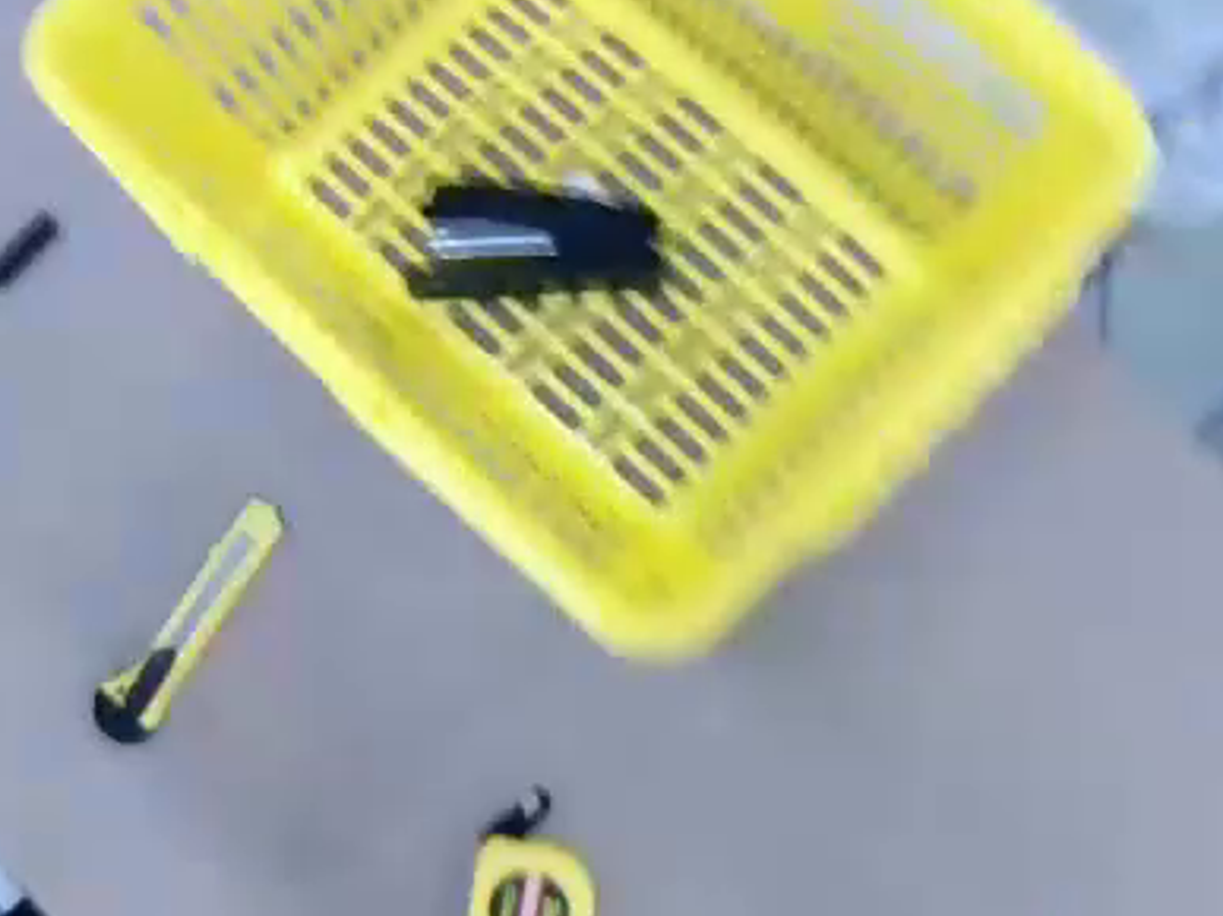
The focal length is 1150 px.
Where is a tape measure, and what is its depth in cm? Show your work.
Pixel: (529, 901)
Edge pixels: (476, 872), (592, 886)
Apparent span = √((592 - 476)² + (886 - 872)²) = 117 px
Actual span ≈ 5.9 cm
Distance = focal length · actual span / apparent span = 1150 · 5.9 / 117 = 58.0 cm
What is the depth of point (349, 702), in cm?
58.0
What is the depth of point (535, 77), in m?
0.543
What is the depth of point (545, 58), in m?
0.542
